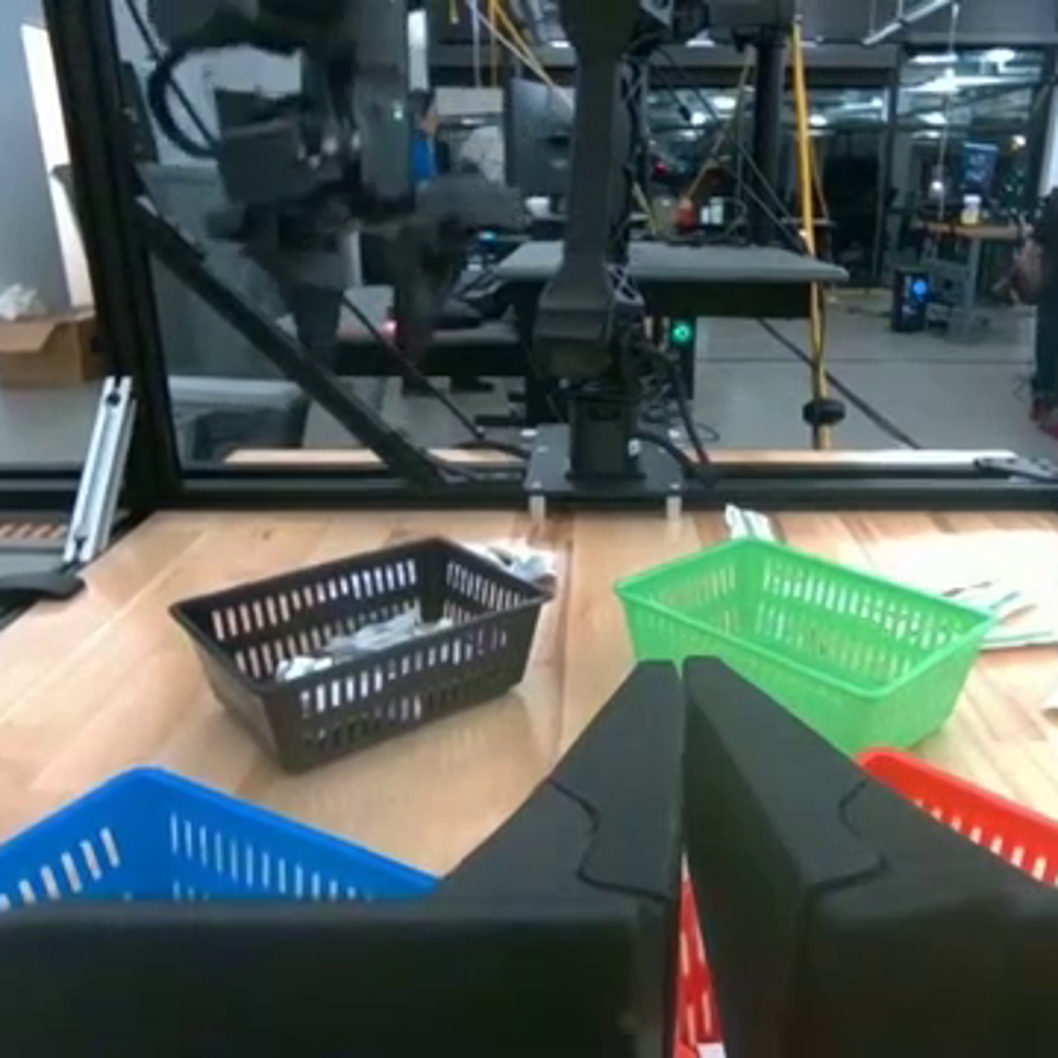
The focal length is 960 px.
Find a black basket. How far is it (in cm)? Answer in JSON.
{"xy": [265, 621], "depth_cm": 49.1}
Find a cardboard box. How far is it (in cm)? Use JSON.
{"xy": [45, 348], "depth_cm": 400.5}
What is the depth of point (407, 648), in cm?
43.6
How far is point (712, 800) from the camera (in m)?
0.083
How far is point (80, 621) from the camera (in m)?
0.580
